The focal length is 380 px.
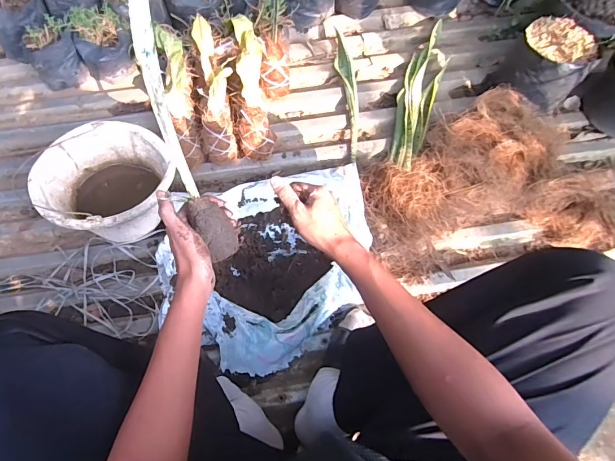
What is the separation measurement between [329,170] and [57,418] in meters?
0.642

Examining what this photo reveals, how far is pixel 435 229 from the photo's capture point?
80.8cm

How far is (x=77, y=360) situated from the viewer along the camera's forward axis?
0.398m

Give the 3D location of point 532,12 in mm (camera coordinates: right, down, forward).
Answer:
(538, -536, 986)

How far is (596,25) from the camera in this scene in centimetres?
88.1

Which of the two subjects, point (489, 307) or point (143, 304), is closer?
point (489, 307)

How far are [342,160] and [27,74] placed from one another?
0.845 meters

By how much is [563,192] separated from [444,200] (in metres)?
0.207

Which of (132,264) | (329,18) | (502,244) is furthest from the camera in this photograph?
(329,18)

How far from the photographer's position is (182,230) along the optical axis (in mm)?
442

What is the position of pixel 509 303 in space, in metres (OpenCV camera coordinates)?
(0.210, 0.076, 0.450)

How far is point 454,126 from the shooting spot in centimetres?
86.9

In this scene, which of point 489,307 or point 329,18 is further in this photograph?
point 329,18

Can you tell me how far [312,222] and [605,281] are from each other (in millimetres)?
293

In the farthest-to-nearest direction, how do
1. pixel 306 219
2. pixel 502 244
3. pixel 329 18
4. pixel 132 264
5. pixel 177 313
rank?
pixel 329 18, pixel 502 244, pixel 132 264, pixel 306 219, pixel 177 313

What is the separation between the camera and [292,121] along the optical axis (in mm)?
898

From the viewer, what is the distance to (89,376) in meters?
0.404

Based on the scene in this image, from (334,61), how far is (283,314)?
0.661 m

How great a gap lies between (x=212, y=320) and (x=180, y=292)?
0.948 feet

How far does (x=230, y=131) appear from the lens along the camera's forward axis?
82.3 cm

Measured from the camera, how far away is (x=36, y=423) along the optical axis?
372 mm

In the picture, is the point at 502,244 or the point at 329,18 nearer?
the point at 502,244

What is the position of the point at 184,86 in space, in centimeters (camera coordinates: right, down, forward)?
(-28.4, -33.3, 82.5)
